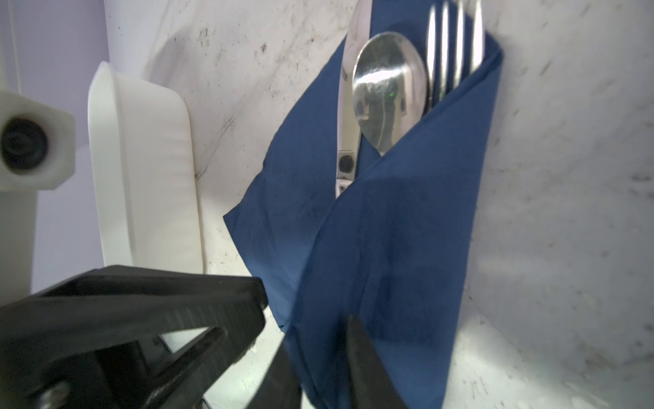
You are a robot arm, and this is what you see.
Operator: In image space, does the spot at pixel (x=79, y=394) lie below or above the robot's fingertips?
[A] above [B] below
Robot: [B]
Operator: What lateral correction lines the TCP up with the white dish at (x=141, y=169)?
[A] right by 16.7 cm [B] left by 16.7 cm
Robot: [B]
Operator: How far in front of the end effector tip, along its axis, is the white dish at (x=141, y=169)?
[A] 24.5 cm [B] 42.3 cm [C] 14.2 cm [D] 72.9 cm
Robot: [C]
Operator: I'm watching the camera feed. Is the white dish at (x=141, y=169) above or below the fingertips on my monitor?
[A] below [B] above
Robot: [B]
